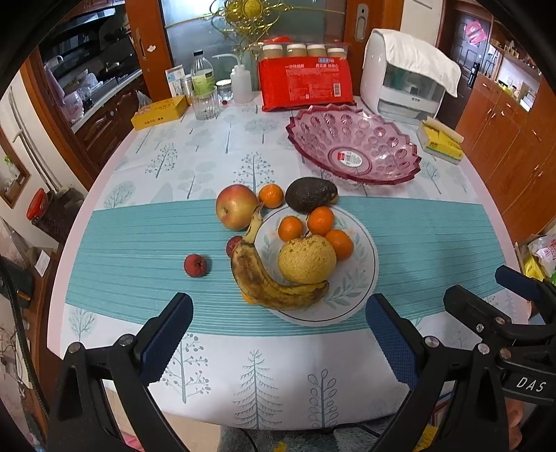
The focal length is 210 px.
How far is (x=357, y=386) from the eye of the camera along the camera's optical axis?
0.215 metres

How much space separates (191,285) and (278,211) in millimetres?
182

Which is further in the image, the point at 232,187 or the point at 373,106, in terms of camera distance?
the point at 373,106

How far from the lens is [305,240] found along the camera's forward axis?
25.3cm

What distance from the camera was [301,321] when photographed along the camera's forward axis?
26.5 centimetres

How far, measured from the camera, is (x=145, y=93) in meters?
1.379

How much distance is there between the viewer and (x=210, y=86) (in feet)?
1.753

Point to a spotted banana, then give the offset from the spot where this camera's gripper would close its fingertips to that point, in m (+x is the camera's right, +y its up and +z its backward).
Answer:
(264, 282), offset (-0.013, -0.016, -0.099)

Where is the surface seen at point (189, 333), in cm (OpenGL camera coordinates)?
(-12.1, -13.5, -25.5)

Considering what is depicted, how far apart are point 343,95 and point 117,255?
706 mm

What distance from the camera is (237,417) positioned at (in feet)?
0.647

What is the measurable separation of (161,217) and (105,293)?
0.591 feet

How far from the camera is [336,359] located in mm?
237

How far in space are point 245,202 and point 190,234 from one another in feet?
0.376

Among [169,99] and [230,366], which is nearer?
[230,366]

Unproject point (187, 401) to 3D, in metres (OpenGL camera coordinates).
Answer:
(-0.120, -0.223, -0.204)

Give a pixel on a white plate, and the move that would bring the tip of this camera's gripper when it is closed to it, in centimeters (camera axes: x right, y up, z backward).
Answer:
(361, 275), offset (12.6, -2.3, -16.5)

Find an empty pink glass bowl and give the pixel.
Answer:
[353, 144]

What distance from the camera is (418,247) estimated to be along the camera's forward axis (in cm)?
31.5

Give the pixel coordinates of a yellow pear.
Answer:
[308,259]

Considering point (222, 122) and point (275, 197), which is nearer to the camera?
point (275, 197)

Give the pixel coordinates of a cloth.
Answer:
[418, 57]

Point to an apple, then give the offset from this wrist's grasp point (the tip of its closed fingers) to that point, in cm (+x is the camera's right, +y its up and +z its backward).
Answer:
(236, 211), offset (-5.6, 6.9, -16.5)
